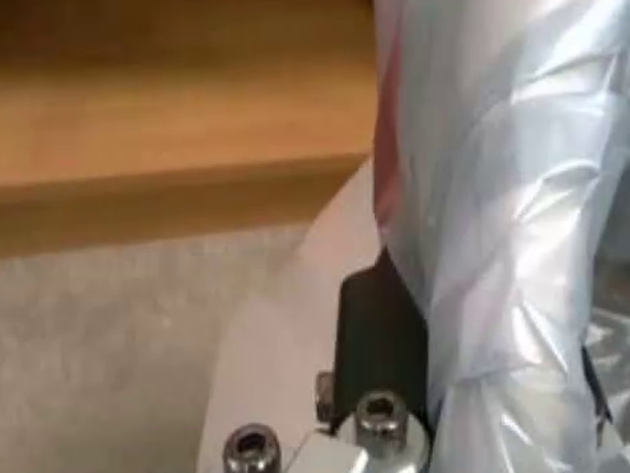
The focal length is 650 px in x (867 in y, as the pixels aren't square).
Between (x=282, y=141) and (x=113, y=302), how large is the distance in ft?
0.49

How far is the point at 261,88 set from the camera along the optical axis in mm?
506

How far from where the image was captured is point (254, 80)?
0.51m

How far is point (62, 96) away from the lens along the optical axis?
0.48 m

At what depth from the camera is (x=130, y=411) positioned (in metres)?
0.44

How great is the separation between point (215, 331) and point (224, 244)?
0.06 m

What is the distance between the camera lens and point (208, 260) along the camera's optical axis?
19.74 inches

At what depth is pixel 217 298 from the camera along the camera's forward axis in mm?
486

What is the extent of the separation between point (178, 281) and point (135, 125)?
0.293 ft

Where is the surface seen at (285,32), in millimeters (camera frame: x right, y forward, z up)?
(-23, 545, 127)

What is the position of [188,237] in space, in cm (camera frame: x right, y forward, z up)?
(-9.5, 50.8, -0.1)

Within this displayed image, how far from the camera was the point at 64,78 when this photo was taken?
0.48 meters

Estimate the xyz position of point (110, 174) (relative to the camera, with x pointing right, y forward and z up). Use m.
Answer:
(-0.134, 0.445, 0.031)

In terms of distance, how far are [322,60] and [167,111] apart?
0.13m

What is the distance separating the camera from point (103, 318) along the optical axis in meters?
0.47

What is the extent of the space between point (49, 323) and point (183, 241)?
0.10m

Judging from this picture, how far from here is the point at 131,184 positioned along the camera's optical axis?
0.45m

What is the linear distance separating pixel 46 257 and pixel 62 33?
0.420 ft
